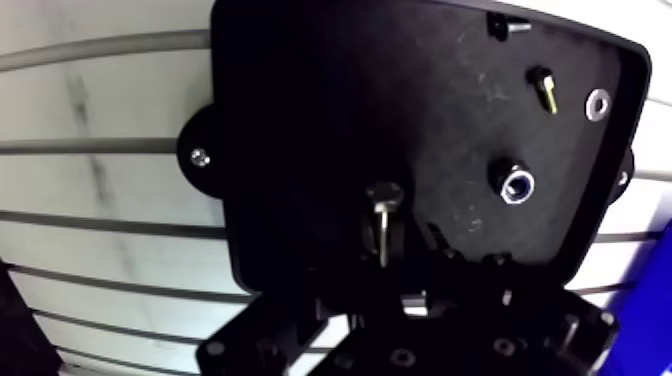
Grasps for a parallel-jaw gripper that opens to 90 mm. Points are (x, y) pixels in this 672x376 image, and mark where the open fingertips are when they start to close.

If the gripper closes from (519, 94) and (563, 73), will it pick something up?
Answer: Yes

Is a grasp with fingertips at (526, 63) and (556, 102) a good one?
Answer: No

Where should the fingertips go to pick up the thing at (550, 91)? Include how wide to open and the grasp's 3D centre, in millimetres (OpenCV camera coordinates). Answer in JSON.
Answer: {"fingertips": [[498, 108], [583, 70]], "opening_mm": 50, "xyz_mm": [100, -47, 148]}

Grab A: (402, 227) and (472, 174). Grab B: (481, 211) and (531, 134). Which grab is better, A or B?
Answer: B

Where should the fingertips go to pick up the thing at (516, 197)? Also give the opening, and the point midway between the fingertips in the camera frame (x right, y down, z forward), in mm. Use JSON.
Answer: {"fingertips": [[477, 204], [542, 148]], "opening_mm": 43, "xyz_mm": [92, -7, 171]}

